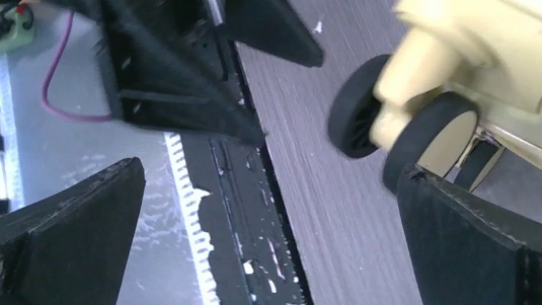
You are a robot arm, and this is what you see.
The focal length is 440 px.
1. Advance the TCP 5.3 cm along its approach direction: would it remain short of the twin caster wheel @ (436,136)? Return a boolean.
false
2. Where does the twin caster wheel @ (436,136) sit, left or right, with respect to the gripper? Tell me briefly.
My answer: right.
